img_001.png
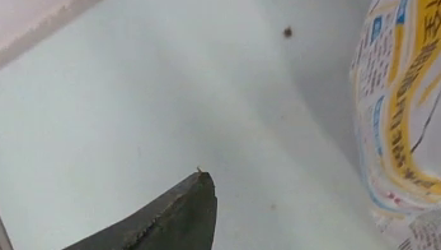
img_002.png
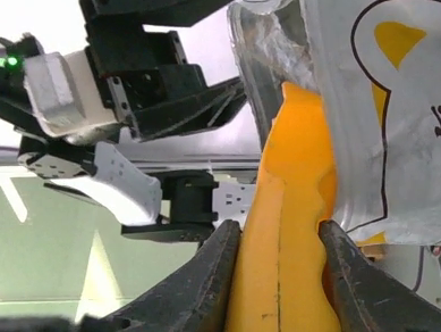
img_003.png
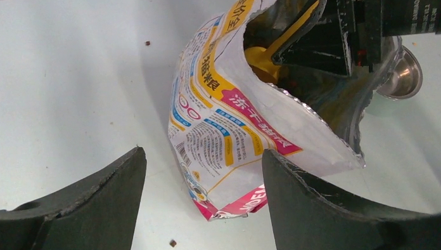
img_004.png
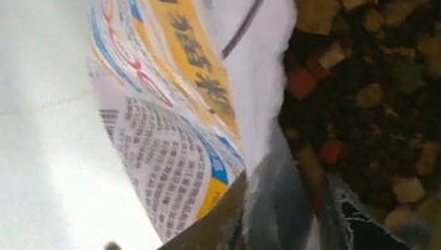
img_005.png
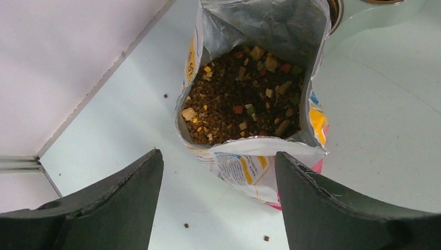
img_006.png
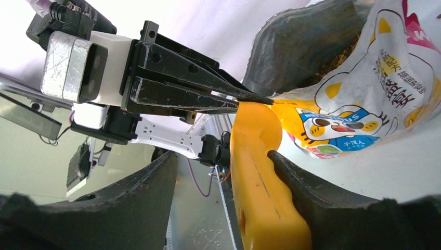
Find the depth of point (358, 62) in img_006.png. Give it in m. About 0.230m.
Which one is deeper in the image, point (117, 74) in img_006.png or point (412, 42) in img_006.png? I think point (412, 42) in img_006.png.
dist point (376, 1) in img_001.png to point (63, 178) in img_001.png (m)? About 0.383m, straight-line.
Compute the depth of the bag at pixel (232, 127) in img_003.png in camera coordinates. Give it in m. Around 0.298m.
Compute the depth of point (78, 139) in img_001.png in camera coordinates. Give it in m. I'd say 0.606m.
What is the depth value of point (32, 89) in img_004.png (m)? Maybe 0.379m.
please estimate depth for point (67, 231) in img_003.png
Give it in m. The depth is 0.066m.
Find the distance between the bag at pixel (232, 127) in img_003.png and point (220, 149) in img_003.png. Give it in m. The distance is about 0.028m.
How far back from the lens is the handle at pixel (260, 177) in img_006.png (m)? Roughly 0.105m.
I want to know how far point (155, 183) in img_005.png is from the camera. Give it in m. It's roughly 0.136m from the lens.
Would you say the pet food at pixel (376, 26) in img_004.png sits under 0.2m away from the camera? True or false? False
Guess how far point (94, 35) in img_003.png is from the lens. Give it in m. I'd estimate 0.502m.
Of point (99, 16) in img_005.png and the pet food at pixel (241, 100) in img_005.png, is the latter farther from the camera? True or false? False
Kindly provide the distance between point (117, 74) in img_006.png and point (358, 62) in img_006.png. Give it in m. Roughly 0.235m in a straight line.
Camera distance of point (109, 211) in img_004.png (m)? It's 0.406m away.
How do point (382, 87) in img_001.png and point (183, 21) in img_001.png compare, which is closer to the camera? Going with point (382, 87) in img_001.png.
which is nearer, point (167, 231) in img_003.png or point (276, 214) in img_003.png Pretty sure it's point (276, 214) in img_003.png.
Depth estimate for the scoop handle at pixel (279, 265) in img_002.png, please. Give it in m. About 0.104m from the camera.
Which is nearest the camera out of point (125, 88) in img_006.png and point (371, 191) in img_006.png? Point (125, 88) in img_006.png is in front.
